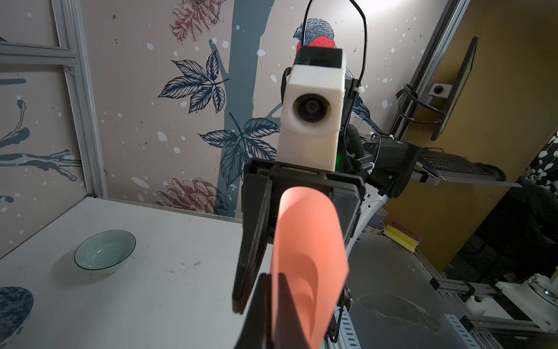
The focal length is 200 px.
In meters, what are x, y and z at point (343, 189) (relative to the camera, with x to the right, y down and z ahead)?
(0.052, 0.013, 0.148)

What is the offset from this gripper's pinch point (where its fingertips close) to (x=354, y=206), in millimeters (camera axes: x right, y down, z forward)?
(55, -27, 41)

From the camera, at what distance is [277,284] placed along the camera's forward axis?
0.256 ft

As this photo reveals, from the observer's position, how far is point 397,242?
0.862m

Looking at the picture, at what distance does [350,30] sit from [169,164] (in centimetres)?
72.0

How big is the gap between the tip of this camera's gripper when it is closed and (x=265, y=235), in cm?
3.8

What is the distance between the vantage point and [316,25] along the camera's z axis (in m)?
0.566

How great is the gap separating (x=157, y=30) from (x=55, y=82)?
1.037 feet

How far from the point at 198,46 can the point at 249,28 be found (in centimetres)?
15.5

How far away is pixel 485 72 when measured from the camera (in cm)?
69.2

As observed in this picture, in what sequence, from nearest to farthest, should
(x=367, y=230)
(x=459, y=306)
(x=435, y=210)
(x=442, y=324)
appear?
(x=442, y=324) → (x=459, y=306) → (x=367, y=230) → (x=435, y=210)

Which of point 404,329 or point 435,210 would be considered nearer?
point 404,329

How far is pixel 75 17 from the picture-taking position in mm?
512

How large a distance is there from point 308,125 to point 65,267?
0.674 meters

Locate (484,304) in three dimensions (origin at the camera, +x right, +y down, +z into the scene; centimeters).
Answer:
(71.6, 43.2, 67.0)

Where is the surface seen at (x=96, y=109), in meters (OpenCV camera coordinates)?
(-0.572, -0.182, 0.623)

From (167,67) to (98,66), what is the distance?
0.197m

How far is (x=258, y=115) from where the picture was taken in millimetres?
662

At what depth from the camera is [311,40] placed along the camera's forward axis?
0.580 metres

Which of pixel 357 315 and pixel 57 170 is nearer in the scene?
pixel 357 315

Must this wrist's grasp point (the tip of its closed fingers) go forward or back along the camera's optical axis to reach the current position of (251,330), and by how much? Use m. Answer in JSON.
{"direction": "back", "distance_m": 0.036}

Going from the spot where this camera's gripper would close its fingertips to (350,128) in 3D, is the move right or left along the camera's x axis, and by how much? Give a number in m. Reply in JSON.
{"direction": "right", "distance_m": 0.095}

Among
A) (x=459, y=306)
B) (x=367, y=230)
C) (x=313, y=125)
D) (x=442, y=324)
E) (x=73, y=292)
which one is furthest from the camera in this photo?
(x=367, y=230)

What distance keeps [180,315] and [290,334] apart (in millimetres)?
508

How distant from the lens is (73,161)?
65.4cm

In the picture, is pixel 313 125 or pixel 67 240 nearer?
pixel 313 125

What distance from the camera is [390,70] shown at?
0.630 metres
